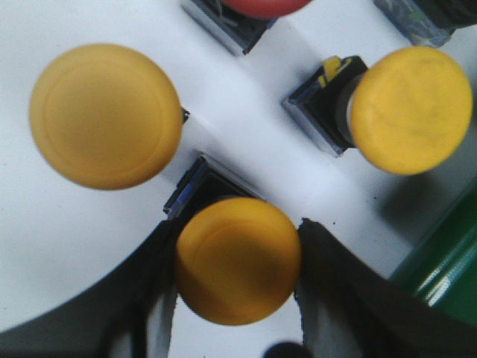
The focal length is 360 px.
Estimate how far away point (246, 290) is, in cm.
10.9
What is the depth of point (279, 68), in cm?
17.5
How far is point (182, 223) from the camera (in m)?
0.128
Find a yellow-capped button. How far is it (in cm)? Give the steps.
Location: (106, 111)
Endpoints: (30, 116), (181, 116)
Size in the image = 181 - 30 = 151 px
Actual size ≈ 3.7 cm
Distance from the camera = focal length · actual size / size in the image = 360 · 3.7 / 151 = 8.8 cm
